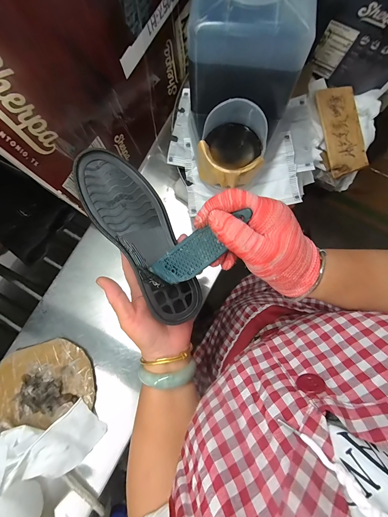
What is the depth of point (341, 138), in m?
0.397
